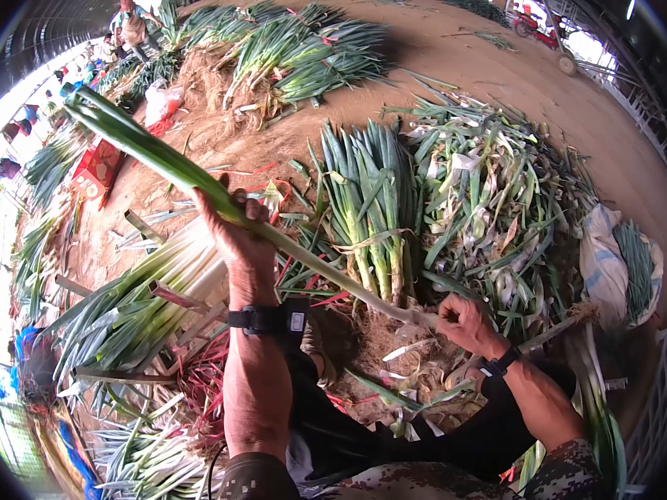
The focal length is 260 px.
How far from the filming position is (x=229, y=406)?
0.257 m

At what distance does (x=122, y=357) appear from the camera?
48.5cm

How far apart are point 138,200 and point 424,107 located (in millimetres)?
1733

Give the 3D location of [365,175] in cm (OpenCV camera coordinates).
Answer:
(11.9, -27.2, 90.8)

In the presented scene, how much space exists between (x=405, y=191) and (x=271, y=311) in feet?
2.399

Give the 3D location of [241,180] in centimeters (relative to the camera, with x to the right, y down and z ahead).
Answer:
(-42.5, -31.9, 110.1)

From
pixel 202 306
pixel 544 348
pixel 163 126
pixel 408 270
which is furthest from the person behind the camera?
pixel 163 126

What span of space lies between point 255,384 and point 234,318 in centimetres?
8.6

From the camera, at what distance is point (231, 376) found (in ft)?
0.893

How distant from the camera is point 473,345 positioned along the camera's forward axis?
34.3cm

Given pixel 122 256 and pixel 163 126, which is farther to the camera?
pixel 163 126

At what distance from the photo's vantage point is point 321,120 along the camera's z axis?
3.963 feet

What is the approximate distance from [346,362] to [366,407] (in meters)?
0.169

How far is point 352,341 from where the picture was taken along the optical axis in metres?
0.810

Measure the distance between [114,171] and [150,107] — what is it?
58.3cm

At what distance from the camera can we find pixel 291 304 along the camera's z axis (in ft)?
1.035

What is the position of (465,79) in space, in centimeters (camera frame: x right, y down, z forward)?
(106.3, -137.4, 152.3)

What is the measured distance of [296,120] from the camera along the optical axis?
4.166 ft

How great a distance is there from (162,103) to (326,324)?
1.902 m

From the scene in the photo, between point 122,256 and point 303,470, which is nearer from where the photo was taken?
point 303,470

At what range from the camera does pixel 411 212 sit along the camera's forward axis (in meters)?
0.873

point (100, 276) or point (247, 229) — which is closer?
point (247, 229)

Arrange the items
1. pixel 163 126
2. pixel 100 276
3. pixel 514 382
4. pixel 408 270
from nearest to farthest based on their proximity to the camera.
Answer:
pixel 514 382 < pixel 408 270 < pixel 100 276 < pixel 163 126
